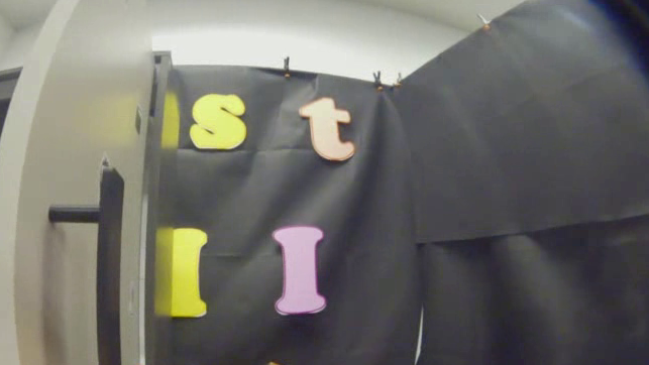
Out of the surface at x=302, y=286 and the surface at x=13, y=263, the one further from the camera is the surface at x=302, y=286.
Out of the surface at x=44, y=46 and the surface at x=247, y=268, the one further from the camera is the surface at x=247, y=268.
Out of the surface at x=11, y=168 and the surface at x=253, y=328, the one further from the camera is the surface at x=253, y=328.
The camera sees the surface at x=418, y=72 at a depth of 1080 mm.
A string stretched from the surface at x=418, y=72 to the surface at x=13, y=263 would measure 1216 mm.
